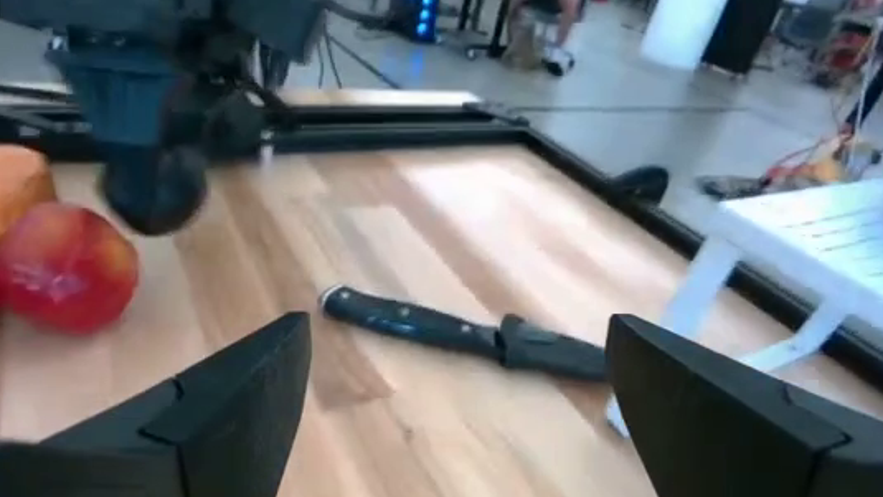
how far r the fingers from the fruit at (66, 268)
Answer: That's about 9.0 in.
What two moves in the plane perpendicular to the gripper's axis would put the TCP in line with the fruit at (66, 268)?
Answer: The gripper should go 6.9 in to the left and 1.7 in down.
